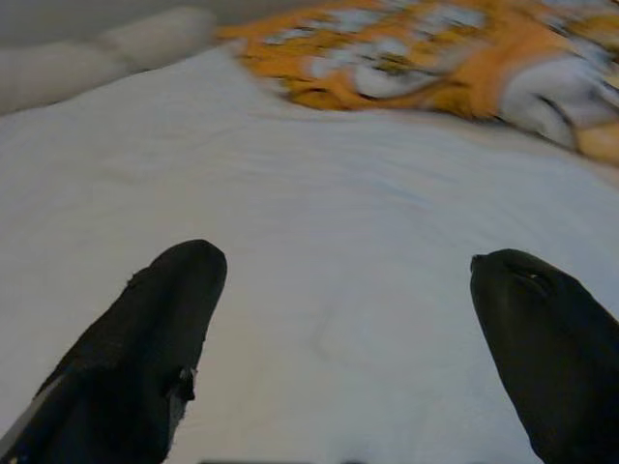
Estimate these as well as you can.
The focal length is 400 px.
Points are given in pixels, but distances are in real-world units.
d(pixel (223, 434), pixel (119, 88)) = 80.8cm
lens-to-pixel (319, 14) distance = 93.8cm
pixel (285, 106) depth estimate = 61.8cm
